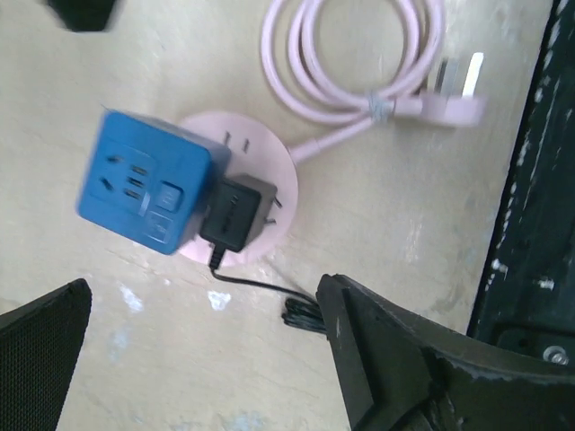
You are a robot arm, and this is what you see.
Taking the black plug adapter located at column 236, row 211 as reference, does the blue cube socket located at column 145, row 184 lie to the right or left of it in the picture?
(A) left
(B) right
A
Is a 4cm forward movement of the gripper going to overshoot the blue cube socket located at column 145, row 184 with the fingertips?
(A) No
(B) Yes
A
